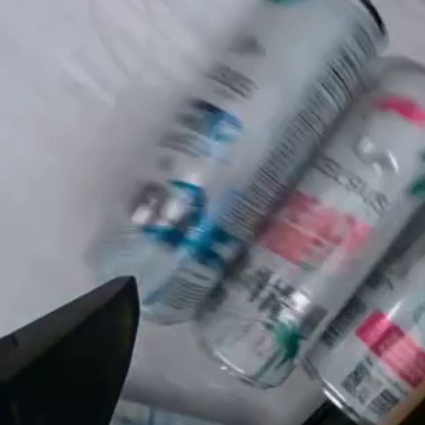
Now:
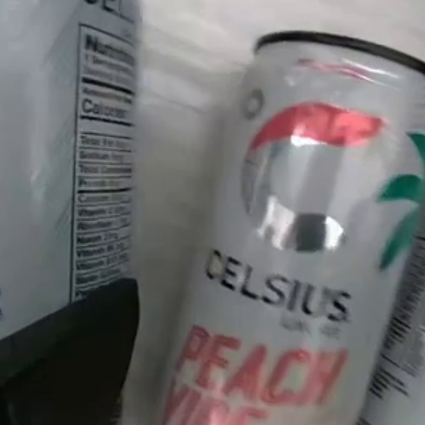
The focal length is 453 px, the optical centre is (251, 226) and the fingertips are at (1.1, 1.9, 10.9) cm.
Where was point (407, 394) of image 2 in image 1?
[391, 289]
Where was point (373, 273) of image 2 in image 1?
[404, 194]
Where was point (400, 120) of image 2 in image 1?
out of view
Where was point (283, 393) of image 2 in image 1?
[334, 236]
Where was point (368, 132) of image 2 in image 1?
out of view
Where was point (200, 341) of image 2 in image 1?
[297, 196]
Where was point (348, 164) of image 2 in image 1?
[413, 135]
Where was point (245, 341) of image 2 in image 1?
[324, 203]
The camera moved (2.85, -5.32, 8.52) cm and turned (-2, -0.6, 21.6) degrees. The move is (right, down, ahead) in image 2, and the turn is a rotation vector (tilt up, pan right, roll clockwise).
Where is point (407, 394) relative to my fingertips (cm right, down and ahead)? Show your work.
In image 1: (391, 289)
Lens distortion: small
Without the rotation = (391, 289) rotated by (2, 0.6, -21.6) degrees = (406, 217)
Disparity in y = 217 - 394 = -177 px
Pixels from centre = 217 - 226 = -9 px
Depth = (focal length * move down - pixels from centre * move ahead) / disparity = (453 * (-5.32) - (-9) * 8.52) / (-177) = (-2409.96 - (-76.68)) / (-177) = -2333.28 / (-177) = 13.2 cm
Right of the camera = (x - centre x) * depth / focal length = (407 - 251) * 13.2 / 453 = 4.5 cm
Down from the camera = (y - centre y) * depth / focal length = (394 - 226) * 13.2 / 453 = 4.9 cm
From the fingertips = (right, down, depth) - fingertips = (4.5, 4.9, 13.2) - (1.1, 1.9, 10.9) = (3.4, 3.0, 2.3) cm
Between the fingers? no
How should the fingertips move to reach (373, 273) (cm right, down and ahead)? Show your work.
In image 1: (404, 194)
Lens distortion: small
Without the rotation = (404, 194) rotated by (2, 0.6, -21.6) degrees = (384, 123)
Disparity in y = 123 - 273 = -150 px
Pixels from centre = 123 - 226 = -103 px
Depth = (focal length * move down - pixels from centre * move ahead) / disparity = (453 * (-5.32) - (-103) * 8.52) / (-150) = (-2409.96 - (-877.56)) / (-150) = -1532.4 / (-150) = 10.2 cm
Right of the camera = (x - centre x) * depth / focal length = (373 - 251) * 10.2 / 453 = 2.7 cm
Down from the camera = (y - centre y) * depth / focal length = (273 - 226) * 10.2 / 453 = 1.1 cm
From the fingertips = (right, down, depth) - fingertips = (2.7, 1.1, 10.2) - (1.1, 1.9, 10.9) = (1.6, -0.8, -0.7) cm
Between the fingers? maybe
